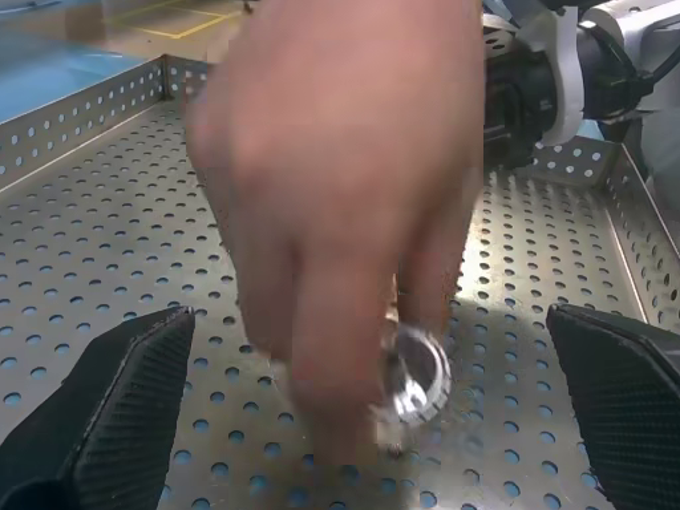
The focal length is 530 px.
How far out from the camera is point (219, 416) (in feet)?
0.660

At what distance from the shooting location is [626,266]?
0.337 m

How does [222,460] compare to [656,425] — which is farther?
[222,460]

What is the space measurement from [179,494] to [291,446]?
4.4 cm

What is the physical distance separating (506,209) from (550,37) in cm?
15.6

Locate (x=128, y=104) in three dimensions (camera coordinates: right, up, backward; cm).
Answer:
(-17.9, 12.8, -43.5)

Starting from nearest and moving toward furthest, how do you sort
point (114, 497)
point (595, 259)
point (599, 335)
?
point (114, 497)
point (599, 335)
point (595, 259)

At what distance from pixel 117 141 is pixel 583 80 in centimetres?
32.4

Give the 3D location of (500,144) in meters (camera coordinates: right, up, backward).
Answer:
(0.079, 0.055, -0.264)

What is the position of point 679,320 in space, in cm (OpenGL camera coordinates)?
(17.0, -3.3, -26.6)

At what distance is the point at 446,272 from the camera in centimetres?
13.8

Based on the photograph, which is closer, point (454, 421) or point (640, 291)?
point (454, 421)

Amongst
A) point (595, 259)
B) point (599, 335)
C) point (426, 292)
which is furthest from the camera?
point (595, 259)

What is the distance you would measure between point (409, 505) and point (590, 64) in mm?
223

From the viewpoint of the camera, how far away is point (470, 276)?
30.7 centimetres

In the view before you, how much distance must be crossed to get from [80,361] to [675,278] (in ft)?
0.994

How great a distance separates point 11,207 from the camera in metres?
0.306

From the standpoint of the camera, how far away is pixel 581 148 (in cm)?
43.9

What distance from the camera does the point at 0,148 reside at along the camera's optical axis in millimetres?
312

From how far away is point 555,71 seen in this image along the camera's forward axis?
0.250 metres

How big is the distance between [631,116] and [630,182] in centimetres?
12.0

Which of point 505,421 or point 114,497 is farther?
point 505,421

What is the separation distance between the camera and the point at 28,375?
0.206 metres
